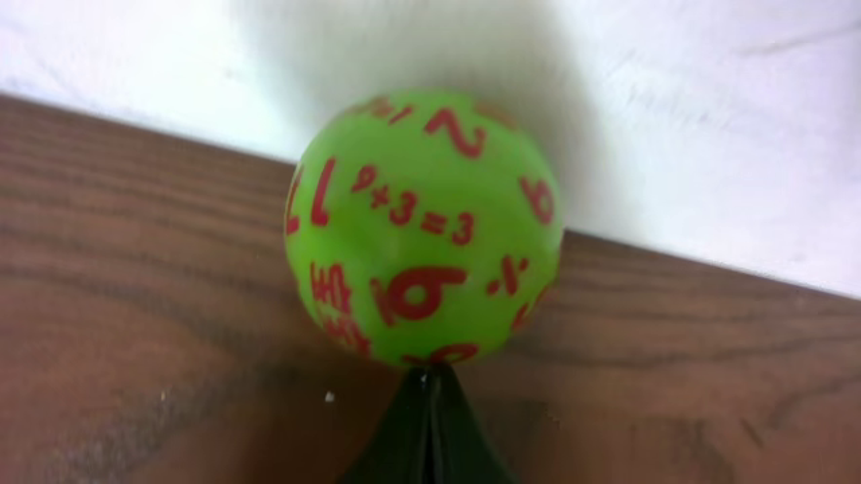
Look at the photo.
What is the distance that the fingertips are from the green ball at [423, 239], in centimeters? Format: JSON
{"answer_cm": 4}
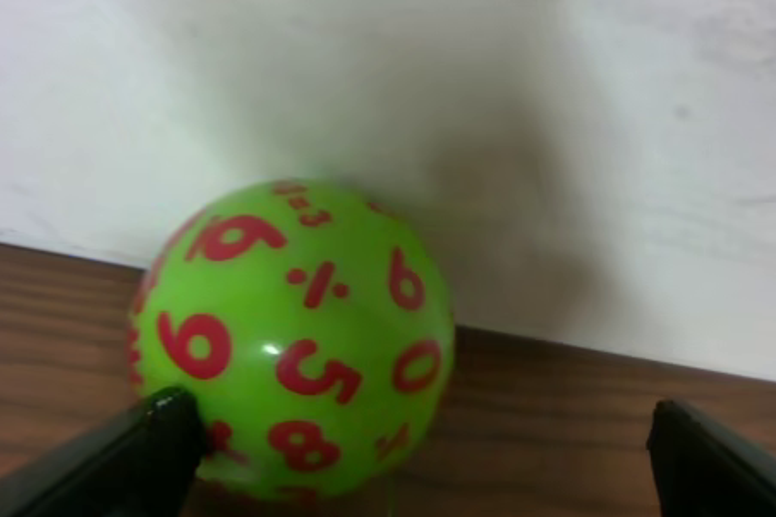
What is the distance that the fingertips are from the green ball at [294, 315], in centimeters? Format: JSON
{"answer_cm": 3}
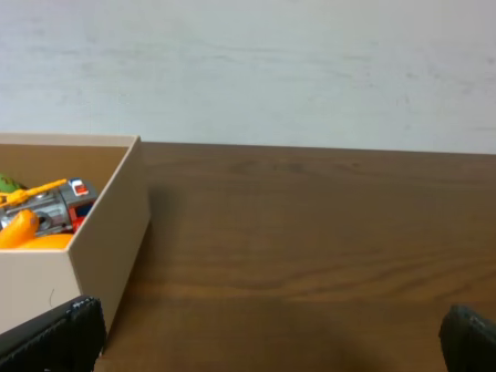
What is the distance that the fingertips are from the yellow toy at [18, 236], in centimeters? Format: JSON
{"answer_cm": 27}
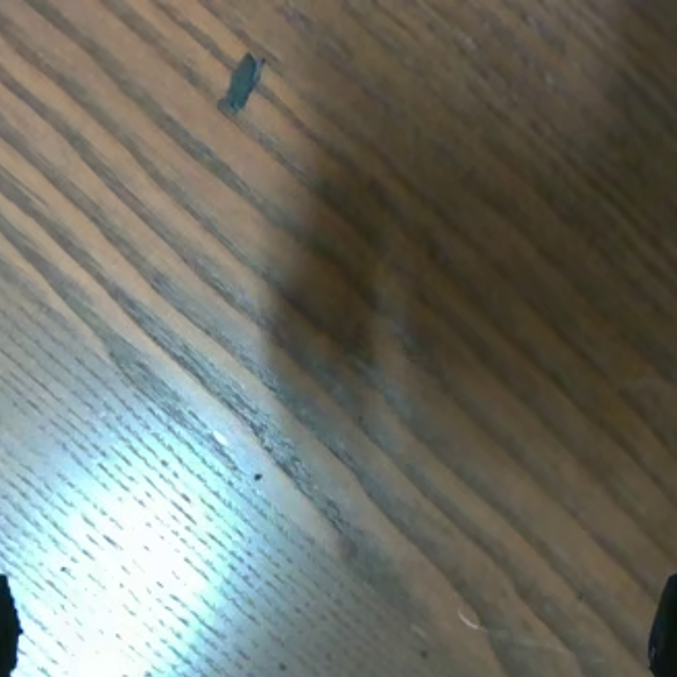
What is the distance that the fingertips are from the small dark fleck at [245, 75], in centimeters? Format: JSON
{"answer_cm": 13}
